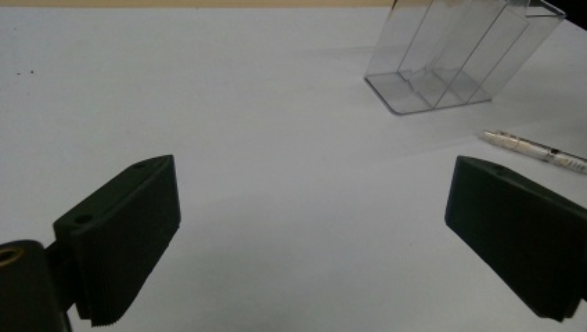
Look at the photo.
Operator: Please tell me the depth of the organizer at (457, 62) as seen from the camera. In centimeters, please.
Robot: Roughly 23.7 centimeters from the viewpoint.
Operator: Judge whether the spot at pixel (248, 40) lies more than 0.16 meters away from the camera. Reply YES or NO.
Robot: YES
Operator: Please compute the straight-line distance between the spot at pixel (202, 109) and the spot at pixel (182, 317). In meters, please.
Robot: Estimated: 0.146 meters.
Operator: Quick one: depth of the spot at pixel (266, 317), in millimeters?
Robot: 146 millimeters from the camera.
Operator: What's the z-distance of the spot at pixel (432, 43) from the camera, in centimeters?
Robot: 21.3 centimeters from the camera.
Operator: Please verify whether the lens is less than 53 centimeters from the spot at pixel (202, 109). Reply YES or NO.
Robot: YES
